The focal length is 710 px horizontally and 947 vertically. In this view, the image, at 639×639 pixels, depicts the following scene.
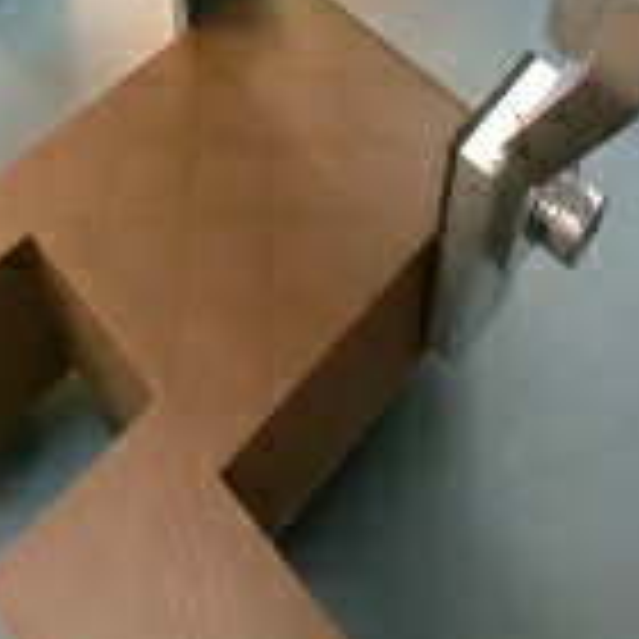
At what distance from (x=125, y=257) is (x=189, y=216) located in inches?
0.52

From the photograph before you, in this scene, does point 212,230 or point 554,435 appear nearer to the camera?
point 212,230

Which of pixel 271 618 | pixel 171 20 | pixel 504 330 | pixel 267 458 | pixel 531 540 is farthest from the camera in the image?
pixel 171 20

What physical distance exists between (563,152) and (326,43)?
65mm

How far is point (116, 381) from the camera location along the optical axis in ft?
0.412

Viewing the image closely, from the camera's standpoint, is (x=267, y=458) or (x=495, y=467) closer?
(x=267, y=458)

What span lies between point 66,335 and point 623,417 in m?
0.115

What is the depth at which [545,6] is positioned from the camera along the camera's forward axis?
0.215 m

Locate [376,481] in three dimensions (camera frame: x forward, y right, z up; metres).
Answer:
(0.143, 0.011, -0.025)

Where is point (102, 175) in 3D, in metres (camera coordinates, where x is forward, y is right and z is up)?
(0.134, -0.041, 0.020)

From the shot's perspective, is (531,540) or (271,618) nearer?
(271,618)

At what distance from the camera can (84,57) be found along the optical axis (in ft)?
0.663

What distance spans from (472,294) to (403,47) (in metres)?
0.095

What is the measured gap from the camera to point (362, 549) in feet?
0.449

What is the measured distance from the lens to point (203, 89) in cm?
14.7

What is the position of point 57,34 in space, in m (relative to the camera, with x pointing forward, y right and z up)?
(0.207, -0.077, 0.063)

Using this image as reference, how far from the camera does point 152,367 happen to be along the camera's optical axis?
113 mm

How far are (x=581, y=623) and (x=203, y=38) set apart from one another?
0.383 feet

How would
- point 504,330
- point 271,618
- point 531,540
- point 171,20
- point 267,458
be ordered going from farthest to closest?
point 171,20 > point 504,330 > point 531,540 > point 267,458 > point 271,618

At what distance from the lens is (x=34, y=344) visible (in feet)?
0.453

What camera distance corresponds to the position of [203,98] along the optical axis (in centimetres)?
14.5

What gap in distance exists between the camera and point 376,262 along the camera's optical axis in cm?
12.6

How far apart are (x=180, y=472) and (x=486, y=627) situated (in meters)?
0.062
